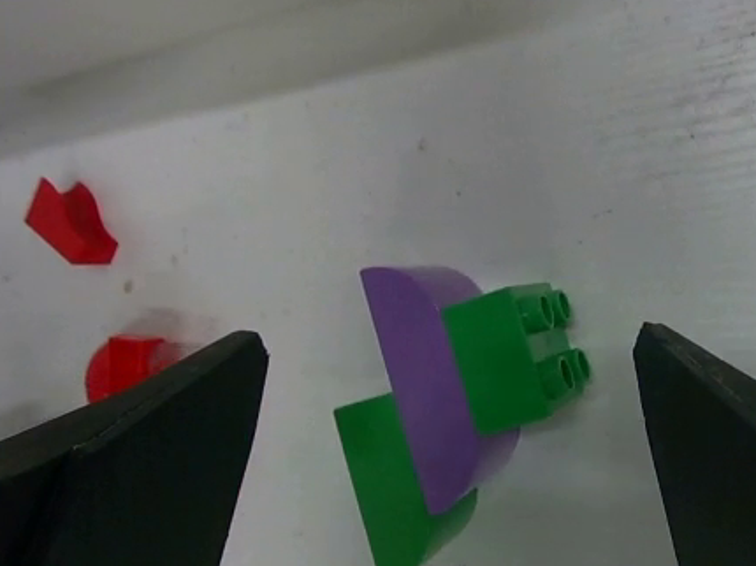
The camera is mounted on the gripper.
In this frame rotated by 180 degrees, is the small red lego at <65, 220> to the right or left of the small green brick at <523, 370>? Right
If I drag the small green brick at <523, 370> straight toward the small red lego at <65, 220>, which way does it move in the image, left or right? Left
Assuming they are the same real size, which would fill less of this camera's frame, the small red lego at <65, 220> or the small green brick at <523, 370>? The small red lego
